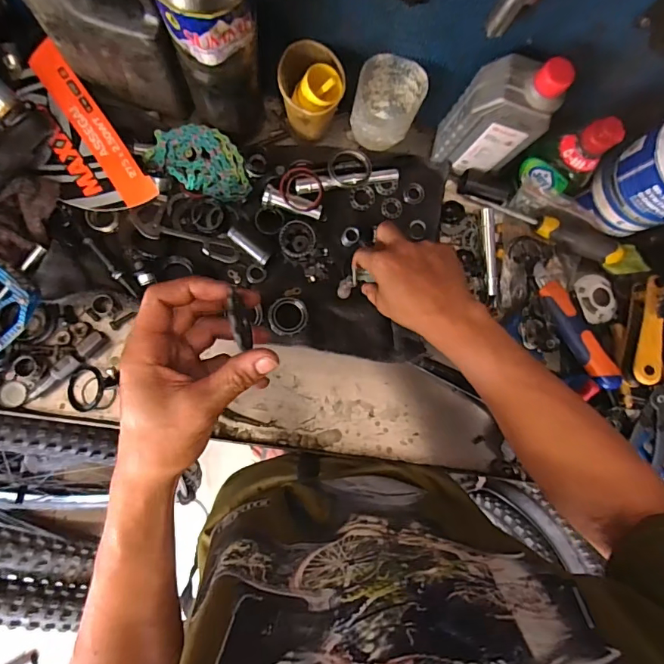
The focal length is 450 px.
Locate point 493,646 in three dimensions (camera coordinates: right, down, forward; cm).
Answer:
(7.5, 14.7, 20.9)

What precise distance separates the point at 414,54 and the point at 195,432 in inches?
17.04

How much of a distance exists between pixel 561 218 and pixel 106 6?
0.523 metres

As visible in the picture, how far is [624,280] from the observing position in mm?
560

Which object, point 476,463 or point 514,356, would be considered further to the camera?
point 476,463

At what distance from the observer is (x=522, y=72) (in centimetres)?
43.0

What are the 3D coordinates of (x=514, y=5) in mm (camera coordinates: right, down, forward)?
(149, -266, 365)

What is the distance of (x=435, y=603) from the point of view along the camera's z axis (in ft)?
0.816

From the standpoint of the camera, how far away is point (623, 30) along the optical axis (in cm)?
40.0

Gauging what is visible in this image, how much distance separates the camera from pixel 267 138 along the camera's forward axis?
1.775 feet

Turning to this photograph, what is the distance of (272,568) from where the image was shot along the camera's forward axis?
32.1 cm

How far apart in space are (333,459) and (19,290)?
370 millimetres

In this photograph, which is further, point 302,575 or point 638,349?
point 638,349

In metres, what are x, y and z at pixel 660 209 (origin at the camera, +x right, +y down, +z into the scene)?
(0.345, -0.128, 0.471)

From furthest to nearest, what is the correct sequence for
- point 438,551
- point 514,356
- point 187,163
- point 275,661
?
point 187,163 > point 514,356 > point 438,551 > point 275,661

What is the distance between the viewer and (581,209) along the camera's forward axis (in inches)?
20.96

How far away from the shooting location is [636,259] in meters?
0.562

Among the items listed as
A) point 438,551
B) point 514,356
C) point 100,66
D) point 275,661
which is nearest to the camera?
point 275,661

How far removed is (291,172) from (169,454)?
357mm

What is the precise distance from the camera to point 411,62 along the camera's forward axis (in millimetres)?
475

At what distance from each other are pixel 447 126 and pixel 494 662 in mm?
506

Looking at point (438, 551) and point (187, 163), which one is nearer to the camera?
point (438, 551)

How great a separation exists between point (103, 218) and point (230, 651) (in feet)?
1.497
